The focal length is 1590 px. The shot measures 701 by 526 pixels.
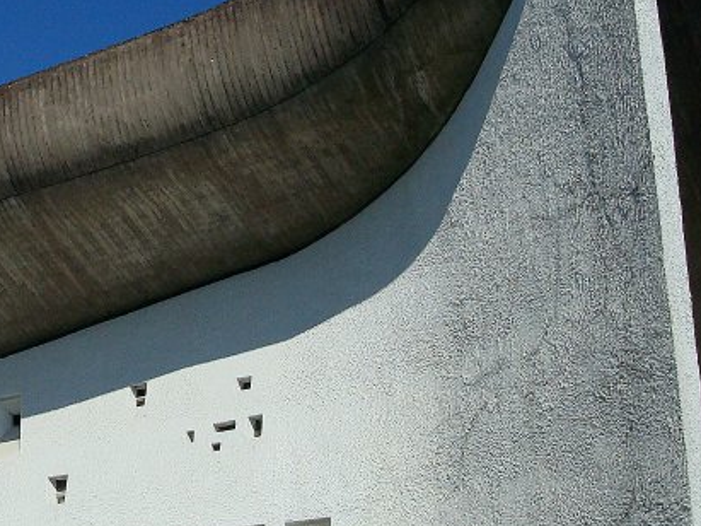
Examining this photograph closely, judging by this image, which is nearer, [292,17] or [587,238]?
[587,238]

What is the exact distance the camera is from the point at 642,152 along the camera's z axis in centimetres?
1118

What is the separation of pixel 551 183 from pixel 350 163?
2.92 metres

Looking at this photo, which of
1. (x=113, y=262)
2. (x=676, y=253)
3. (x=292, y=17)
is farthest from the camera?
(x=113, y=262)

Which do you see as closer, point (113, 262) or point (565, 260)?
point (565, 260)

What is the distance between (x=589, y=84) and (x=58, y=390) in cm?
753

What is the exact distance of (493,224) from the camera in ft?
41.8

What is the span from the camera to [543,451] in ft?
38.2

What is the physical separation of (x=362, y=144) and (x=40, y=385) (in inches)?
199

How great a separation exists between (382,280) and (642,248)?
366 cm

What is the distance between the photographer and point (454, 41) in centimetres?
1323

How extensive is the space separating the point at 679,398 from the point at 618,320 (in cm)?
80

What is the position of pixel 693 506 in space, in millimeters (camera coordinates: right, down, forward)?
(2137, 1530, 10353)

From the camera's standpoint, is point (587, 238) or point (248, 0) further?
point (248, 0)

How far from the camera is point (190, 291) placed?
1622 cm

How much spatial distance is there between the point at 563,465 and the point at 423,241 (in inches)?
119

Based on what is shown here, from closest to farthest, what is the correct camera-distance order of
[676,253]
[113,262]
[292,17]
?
[676,253] < [292,17] < [113,262]

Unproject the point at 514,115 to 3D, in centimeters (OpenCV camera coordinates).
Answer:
(126, -115, 1261)

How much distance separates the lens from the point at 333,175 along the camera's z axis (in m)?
14.7

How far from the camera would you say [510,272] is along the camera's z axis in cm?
1239

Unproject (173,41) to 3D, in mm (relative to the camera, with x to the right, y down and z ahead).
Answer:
(-1604, -2005, 14364)

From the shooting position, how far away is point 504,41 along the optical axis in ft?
42.2

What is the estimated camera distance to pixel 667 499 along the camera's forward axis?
10535mm
